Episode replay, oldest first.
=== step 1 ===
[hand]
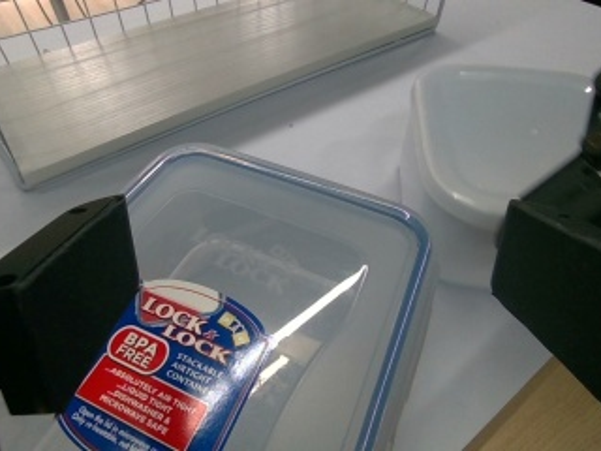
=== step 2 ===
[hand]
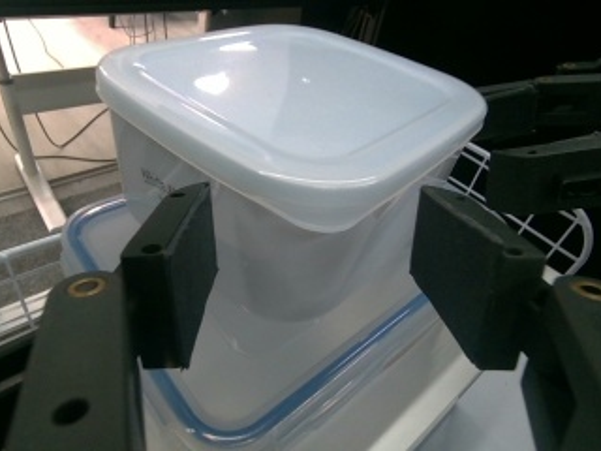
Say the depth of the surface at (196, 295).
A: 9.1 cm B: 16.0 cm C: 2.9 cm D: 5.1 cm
A
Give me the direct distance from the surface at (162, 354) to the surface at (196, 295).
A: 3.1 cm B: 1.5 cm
B
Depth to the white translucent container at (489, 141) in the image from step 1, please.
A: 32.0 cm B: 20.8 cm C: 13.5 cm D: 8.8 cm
B
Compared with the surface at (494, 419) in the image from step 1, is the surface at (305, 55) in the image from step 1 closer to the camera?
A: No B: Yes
A
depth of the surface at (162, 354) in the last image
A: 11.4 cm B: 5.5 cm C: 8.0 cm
C
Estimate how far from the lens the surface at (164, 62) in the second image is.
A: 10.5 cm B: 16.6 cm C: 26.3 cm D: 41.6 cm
B
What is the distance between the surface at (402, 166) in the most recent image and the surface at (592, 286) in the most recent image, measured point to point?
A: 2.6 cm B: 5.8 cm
B
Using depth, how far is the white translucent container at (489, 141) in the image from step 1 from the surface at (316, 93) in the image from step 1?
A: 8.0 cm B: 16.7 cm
B
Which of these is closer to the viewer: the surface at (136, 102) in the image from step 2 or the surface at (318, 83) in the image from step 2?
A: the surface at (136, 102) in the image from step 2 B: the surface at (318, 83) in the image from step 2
A
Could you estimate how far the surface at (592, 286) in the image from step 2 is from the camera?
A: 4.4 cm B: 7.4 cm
B
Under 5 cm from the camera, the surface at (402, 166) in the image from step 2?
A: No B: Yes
A
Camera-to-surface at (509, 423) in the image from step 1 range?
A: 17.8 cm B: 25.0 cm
A
